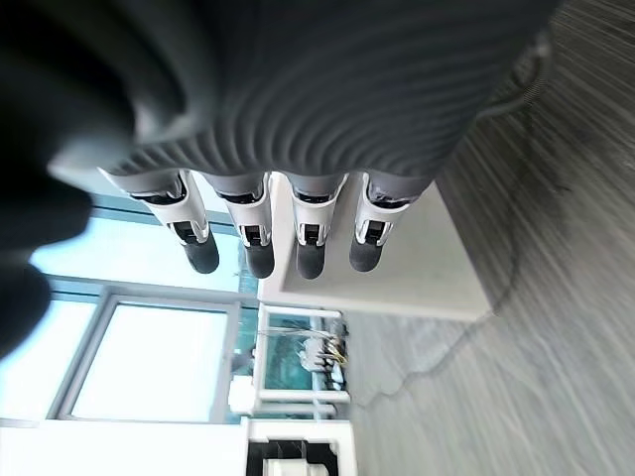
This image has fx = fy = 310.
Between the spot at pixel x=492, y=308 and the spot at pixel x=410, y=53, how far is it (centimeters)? 85.0 cm
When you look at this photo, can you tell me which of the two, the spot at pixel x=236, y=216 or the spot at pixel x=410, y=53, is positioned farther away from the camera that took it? the spot at pixel x=236, y=216
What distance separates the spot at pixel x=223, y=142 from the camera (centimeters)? 6.6 cm
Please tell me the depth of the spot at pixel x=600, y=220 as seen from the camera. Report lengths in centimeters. 55.2 cm
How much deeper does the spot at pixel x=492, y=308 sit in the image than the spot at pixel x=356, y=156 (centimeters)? 68.9 cm
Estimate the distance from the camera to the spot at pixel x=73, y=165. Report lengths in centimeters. 6.4 cm
